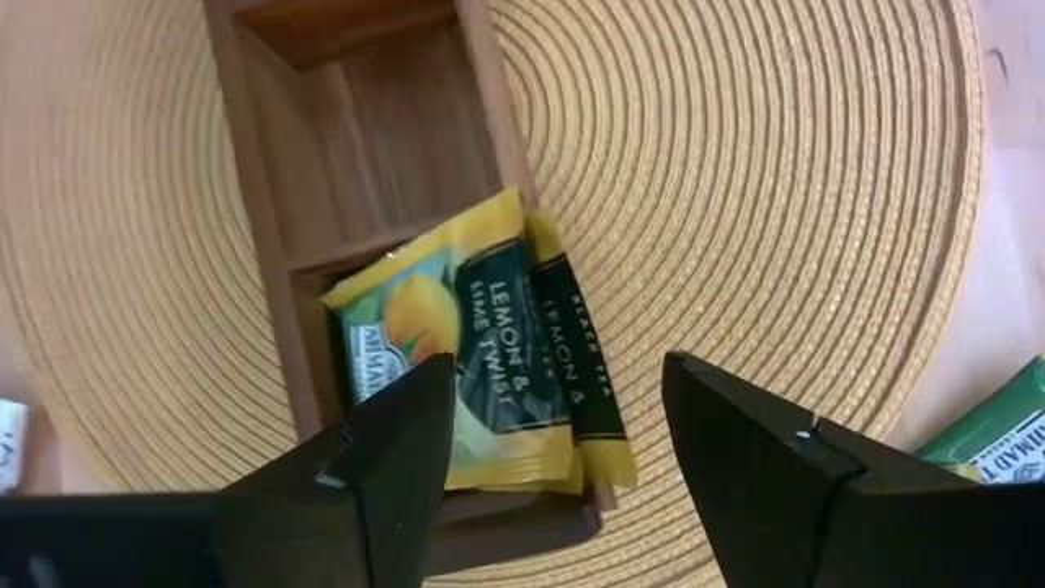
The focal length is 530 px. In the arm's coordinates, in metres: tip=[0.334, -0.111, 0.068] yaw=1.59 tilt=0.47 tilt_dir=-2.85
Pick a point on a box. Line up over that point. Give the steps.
Box: pixel (364, 87)
Where the gripper would land: (582, 367)
Gap right in the picture ≈ -0.077 m
Gap up in the picture ≈ 0.101 m
Picture right, in the arm's axes = (cos(yaw), sin(yaw)) = (cos(1.59), sin(1.59)) = (-0.019, 1.000)
Picture up, in the arm's axes = (-sin(yaw), cos(yaw)) = (-1.000, -0.019)
Move = gap right * picture right + gap up * picture up = -0.077 * (-0.019, 1.000) + 0.101 * (-1.000, -0.019) = (-0.100, -0.079) m
Goal = tip + move = (0.334, -0.111) + (-0.100, -0.079) = (0.234, -0.190) m
Length of the move = sqrt((-0.100)^2 + (-0.079)^2) = 0.127 m
Lined up to begin with (within 0.02 m)? 0.127 >= 0.02, so no
